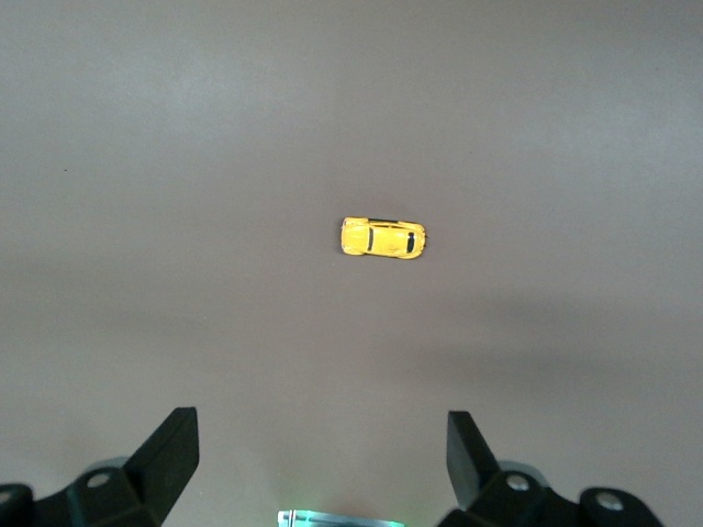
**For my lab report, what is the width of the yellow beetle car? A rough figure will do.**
4 cm

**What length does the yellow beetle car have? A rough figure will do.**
10 cm

